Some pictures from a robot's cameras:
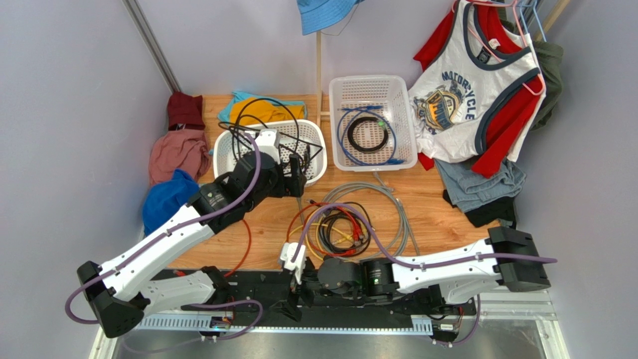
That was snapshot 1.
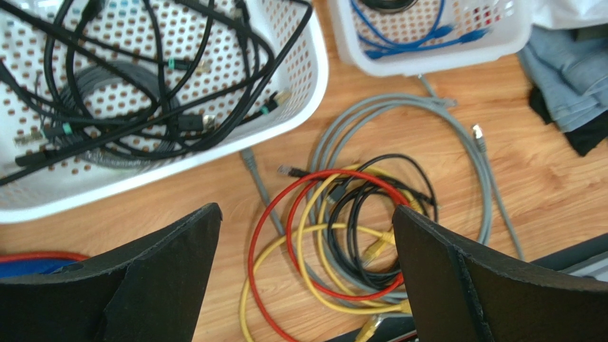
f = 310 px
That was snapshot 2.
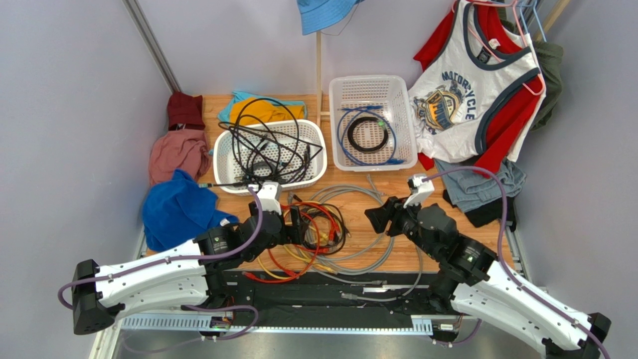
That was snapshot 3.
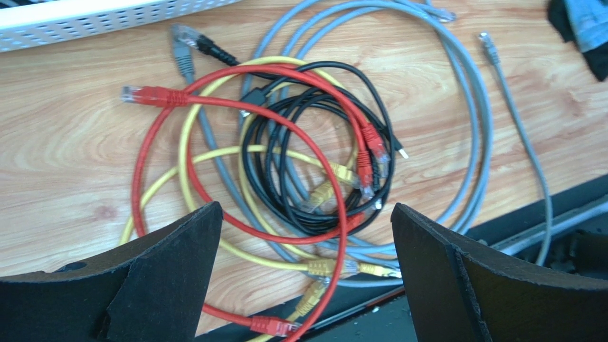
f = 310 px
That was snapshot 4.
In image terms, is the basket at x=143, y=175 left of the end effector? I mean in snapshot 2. Yes.
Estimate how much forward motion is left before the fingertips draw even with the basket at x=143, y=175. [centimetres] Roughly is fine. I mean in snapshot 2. About 9 cm.
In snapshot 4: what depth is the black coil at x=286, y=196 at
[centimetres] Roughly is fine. About 27 cm.
